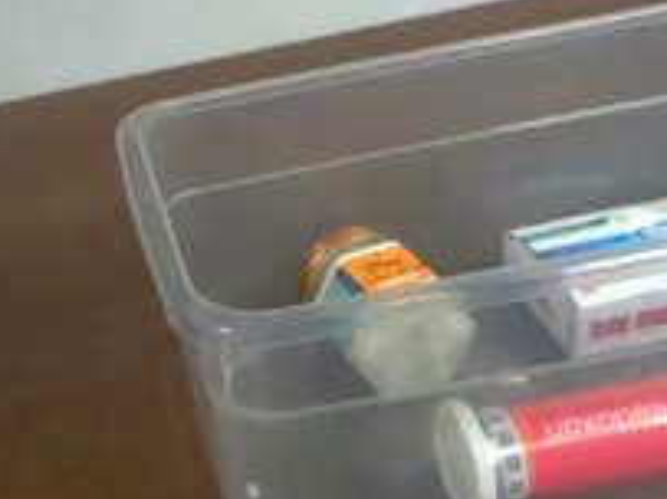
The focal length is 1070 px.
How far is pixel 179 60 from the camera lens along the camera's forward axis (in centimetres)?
63.5

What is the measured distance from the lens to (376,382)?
266 millimetres

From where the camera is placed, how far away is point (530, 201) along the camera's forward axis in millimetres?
409

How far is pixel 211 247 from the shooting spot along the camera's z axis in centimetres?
37.7

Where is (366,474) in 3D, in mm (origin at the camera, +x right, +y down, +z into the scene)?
(7, 58, 285)

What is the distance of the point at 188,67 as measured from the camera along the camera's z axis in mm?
631

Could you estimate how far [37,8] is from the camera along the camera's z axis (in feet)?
1.933

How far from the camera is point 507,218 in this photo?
409 mm

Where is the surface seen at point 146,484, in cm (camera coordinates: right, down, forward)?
(-6.0, 7.5, 34.1)

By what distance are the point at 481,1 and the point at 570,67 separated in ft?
1.010

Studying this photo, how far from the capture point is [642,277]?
26.6cm

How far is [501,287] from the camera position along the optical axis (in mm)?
257

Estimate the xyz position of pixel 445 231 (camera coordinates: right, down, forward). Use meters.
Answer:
(0.038, -0.007, 0.404)
